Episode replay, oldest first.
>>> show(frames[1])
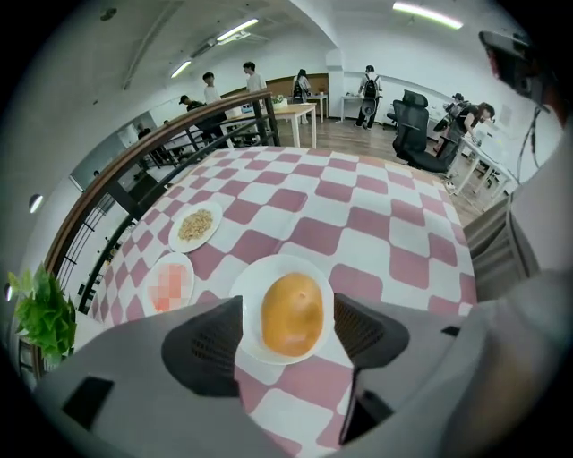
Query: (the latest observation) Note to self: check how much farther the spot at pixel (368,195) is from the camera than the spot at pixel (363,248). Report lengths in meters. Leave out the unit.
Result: 0.071
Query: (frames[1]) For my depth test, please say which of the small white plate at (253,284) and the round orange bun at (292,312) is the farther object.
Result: small white plate
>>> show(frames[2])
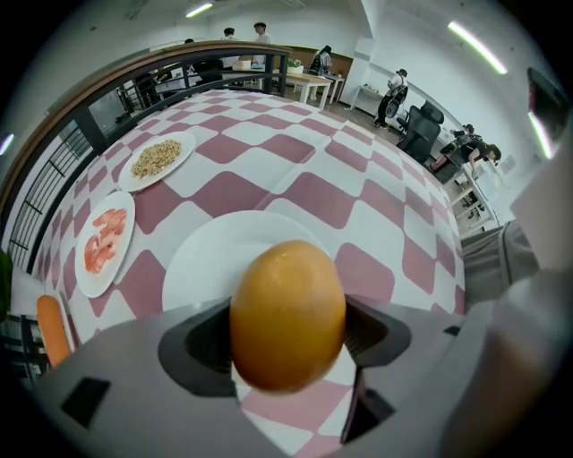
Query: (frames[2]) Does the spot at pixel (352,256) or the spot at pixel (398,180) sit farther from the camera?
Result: spot at pixel (398,180)
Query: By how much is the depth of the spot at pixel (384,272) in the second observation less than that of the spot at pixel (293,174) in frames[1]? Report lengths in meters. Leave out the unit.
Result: 0.230
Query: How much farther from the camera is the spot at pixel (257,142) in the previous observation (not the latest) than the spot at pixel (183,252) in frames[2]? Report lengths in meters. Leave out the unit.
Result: 0.926
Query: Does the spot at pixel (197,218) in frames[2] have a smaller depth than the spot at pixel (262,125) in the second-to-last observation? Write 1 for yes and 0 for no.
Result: 1
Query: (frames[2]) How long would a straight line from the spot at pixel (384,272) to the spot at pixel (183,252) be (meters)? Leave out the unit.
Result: 0.213
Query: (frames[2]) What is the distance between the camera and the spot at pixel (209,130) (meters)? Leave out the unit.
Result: 0.211
